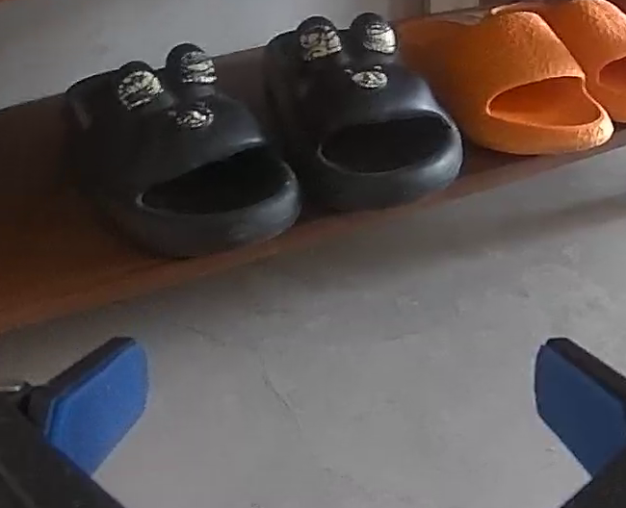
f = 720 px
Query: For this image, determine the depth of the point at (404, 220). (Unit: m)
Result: 0.601 m
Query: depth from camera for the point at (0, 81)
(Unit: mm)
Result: 602 mm
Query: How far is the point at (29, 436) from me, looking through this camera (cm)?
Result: 8.3 cm
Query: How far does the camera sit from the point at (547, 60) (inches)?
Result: 19.1 in
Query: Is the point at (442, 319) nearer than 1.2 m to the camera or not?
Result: Yes
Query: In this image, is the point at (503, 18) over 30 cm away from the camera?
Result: Yes
